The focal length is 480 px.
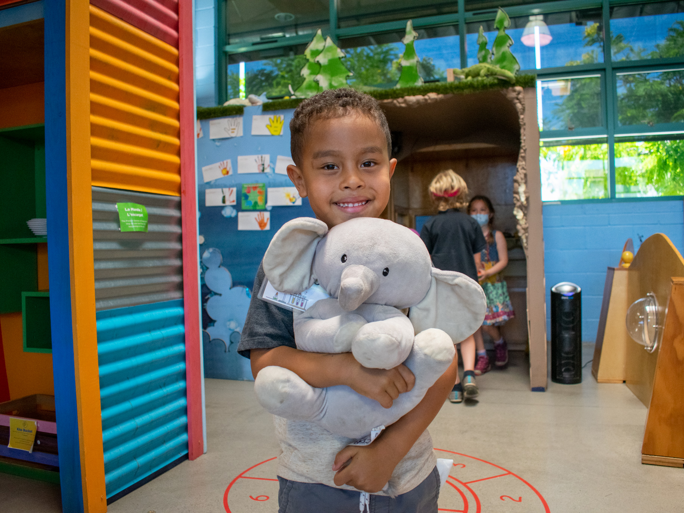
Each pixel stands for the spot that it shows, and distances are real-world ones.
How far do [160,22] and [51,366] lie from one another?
177 cm

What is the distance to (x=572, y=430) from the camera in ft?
8.31

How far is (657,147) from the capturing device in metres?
4.55

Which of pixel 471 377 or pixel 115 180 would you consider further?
pixel 471 377

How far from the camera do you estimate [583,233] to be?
4665 millimetres

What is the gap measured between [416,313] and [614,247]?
4.53 meters

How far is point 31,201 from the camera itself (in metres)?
2.45

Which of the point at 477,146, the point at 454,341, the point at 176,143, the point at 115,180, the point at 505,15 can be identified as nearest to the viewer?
the point at 454,341

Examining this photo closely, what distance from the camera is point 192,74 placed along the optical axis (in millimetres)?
2313

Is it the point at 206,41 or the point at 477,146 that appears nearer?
the point at 477,146

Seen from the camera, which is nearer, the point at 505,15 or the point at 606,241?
the point at 505,15

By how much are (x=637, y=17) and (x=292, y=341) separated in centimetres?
551

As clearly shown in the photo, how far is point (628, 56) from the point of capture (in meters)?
4.70

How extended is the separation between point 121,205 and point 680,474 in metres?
2.59

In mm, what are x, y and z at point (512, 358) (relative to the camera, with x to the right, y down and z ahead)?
(1517, 909, 4241)

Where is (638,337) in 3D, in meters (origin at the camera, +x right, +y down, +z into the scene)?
(1.64, 0.45, 2.61)

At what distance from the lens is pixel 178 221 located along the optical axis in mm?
2258

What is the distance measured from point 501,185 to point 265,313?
4276 millimetres

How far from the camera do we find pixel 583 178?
15.5 ft

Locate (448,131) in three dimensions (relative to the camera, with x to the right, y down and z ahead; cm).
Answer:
(98, -115, 441)

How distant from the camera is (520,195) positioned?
318 cm

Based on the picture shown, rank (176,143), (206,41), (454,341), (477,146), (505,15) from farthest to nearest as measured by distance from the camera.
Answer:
(206,41)
(477,146)
(505,15)
(176,143)
(454,341)

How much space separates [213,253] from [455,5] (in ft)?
12.1
